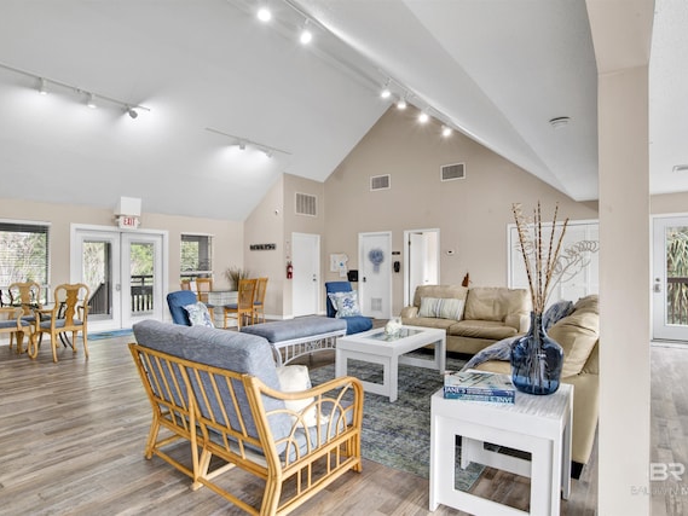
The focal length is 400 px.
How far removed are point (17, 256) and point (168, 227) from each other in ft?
7.99

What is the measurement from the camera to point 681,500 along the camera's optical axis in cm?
202

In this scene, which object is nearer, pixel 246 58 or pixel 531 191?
pixel 246 58

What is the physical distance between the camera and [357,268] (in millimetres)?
8766

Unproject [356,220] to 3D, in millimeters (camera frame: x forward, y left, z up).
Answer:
(8844, -273, 837)

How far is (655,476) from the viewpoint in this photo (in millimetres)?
2264

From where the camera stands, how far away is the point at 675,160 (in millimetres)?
4118

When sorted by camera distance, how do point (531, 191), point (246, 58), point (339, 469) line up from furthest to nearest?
point (531, 191), point (246, 58), point (339, 469)

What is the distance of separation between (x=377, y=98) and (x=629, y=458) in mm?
7702

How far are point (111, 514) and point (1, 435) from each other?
1.58 metres

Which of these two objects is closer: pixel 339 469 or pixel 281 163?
pixel 339 469

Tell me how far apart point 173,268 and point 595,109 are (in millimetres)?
7580

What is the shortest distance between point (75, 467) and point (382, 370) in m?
2.80

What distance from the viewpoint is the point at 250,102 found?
252 inches

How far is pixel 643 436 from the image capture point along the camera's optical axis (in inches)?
58.3

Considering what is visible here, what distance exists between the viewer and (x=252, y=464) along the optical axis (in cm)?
185

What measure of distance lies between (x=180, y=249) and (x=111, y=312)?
1730 mm

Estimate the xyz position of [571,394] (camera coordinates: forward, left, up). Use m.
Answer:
(1.98, -1.14, -0.68)

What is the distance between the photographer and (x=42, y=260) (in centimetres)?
645

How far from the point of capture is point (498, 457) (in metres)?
2.16

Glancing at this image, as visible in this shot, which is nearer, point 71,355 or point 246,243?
point 71,355

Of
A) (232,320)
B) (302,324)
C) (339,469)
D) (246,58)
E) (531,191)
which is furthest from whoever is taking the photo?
(232,320)

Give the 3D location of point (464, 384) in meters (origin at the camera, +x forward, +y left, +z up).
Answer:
(1.92, -0.59, -0.62)
